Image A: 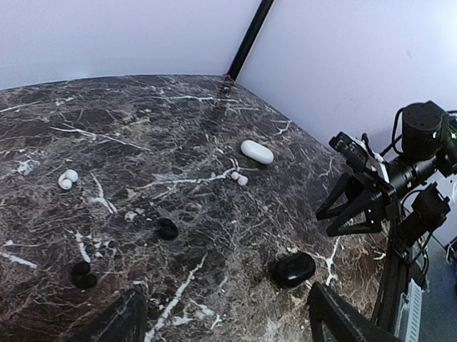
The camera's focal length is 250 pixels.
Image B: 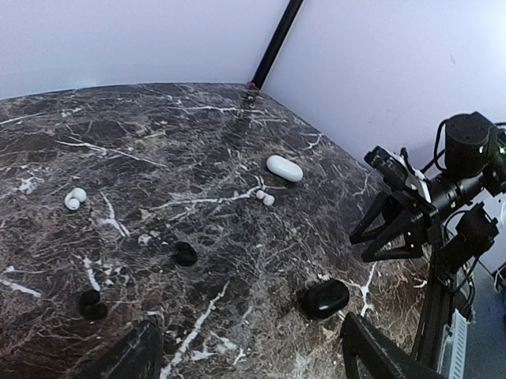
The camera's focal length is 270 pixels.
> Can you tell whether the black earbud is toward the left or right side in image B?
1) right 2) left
2
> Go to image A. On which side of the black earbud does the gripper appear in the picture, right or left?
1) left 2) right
2
